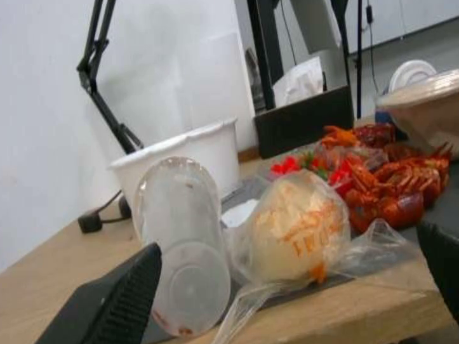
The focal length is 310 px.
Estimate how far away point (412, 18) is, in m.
2.412
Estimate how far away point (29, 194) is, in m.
0.810
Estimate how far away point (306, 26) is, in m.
1.492
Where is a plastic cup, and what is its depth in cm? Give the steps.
Location: (177, 204)
Edge pixels: (167, 158), (197, 334)
Span in pixels = √((197 − 167)² + (334 − 158)²) = 179 px
Actual span ≈ 14.0 cm
Distance = focal length × actual span ÷ span in pixels = 310 × 14.0 ÷ 179 = 24.2 cm
